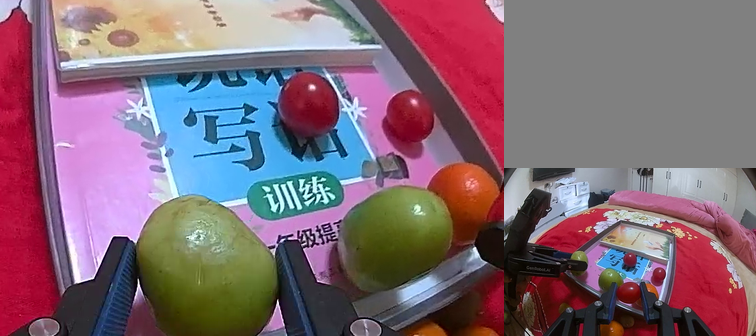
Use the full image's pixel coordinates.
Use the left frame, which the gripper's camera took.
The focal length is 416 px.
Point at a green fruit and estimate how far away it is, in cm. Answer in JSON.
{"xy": [207, 276], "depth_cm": 9.9}
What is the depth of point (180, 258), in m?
0.101
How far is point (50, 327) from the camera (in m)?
0.076
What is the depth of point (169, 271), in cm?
10.1
